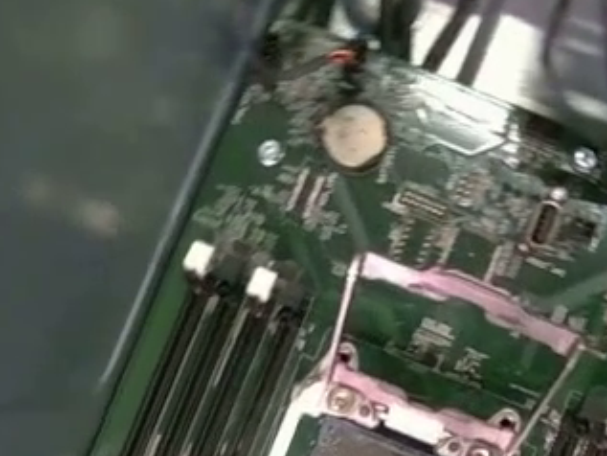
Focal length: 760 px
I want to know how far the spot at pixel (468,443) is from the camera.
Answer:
224 mm
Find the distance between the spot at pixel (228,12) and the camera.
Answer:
227 mm
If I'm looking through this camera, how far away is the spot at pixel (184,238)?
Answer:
253 mm
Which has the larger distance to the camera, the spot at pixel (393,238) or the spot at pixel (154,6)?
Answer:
the spot at pixel (393,238)
